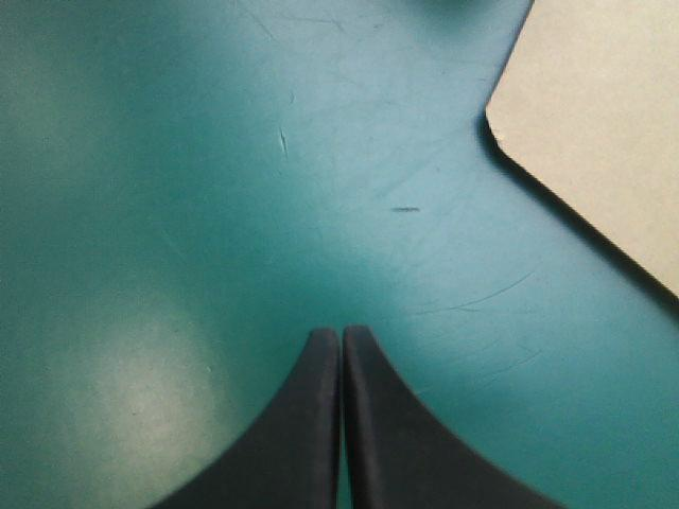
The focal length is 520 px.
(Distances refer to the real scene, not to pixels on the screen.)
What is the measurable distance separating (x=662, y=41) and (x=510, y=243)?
3.51 inches

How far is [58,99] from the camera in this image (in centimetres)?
19.7

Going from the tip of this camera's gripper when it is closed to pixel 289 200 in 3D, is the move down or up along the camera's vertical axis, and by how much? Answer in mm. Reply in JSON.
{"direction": "up", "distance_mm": 41}

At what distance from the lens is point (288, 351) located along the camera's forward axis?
7.21 inches

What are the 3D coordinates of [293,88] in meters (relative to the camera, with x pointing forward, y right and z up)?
(0.192, -0.015, 0.051)

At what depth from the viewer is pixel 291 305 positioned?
0.185 m

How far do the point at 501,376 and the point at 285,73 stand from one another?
13.1 cm

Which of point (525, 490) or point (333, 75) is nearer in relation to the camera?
point (525, 490)

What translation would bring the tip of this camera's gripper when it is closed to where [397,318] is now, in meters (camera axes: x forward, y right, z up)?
(0.062, 0.020, 0.000)

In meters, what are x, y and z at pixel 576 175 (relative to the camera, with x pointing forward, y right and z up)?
(0.183, 0.084, 0.018)

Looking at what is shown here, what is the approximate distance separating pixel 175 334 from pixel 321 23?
0.124m

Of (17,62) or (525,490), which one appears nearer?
(525,490)

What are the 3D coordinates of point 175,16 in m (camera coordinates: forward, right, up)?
(0.197, -0.059, 0.079)

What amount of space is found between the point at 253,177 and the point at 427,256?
6.8 cm

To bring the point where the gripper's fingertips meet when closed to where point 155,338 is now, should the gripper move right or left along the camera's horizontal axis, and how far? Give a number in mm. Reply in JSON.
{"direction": "left", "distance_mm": 65}

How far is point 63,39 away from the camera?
199mm

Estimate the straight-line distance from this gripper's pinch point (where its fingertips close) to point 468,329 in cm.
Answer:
7.5

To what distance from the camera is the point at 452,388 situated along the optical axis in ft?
0.587

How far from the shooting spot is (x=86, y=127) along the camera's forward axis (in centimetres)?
19.5

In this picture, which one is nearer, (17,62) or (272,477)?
(272,477)

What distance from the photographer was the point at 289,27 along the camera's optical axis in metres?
0.195

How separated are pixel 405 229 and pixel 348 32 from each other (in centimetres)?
7.6

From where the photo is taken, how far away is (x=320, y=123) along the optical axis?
0.190 metres

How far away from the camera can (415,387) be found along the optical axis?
18.0 cm

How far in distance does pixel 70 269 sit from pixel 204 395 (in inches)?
2.60
